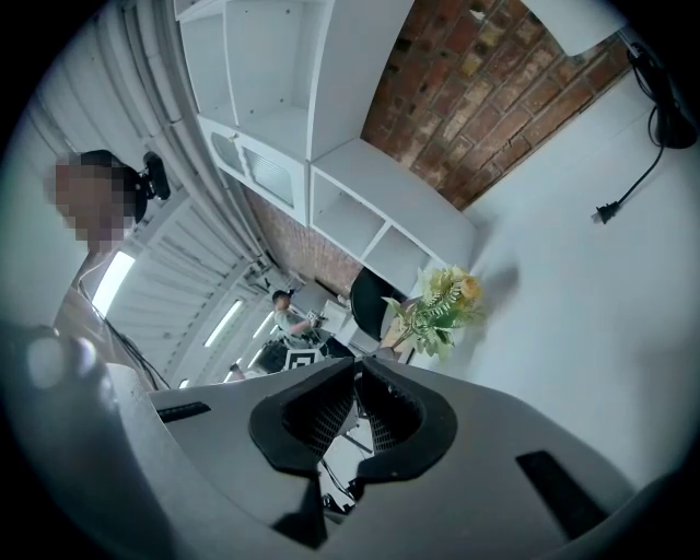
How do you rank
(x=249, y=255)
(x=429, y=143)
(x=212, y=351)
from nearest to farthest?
(x=429, y=143)
(x=249, y=255)
(x=212, y=351)

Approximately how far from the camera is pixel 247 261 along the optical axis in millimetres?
2609

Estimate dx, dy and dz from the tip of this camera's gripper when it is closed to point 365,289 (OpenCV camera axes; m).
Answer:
(0.044, -0.006, 0.528)

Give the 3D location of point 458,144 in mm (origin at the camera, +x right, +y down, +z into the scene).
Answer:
(293, -378, 351)

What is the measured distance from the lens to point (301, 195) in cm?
45.3

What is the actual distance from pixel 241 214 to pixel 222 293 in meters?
1.61

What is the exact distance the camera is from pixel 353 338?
1.12m

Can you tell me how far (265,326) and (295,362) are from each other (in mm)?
3738

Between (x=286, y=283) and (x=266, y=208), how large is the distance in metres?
1.94

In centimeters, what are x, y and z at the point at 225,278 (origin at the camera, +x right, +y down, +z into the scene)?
(-227.2, 2.2, 244.8)

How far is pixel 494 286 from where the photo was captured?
271mm

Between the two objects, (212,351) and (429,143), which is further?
(212,351)

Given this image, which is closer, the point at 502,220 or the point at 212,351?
the point at 502,220

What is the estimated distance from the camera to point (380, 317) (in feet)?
2.06

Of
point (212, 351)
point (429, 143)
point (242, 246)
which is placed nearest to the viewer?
point (429, 143)

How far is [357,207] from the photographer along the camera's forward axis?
0.66m

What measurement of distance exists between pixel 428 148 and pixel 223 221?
6.621 ft

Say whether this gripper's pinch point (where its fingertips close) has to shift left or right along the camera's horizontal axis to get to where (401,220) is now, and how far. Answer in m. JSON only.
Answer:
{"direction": "right", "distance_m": 0.115}

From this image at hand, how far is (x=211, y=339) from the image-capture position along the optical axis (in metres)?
2.41

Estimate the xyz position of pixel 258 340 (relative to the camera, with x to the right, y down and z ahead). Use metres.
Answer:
(-2.164, 1.414, 3.229)

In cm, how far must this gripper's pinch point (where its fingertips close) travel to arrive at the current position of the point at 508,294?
30.1

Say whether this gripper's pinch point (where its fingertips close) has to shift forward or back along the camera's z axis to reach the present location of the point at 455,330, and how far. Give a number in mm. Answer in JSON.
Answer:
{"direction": "forward", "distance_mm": 197}

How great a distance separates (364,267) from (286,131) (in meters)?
0.54

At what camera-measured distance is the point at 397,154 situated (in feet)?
1.58

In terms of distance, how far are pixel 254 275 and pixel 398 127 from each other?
3.40 m

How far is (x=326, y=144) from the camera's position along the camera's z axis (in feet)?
1.13

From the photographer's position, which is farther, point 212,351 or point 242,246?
point 212,351
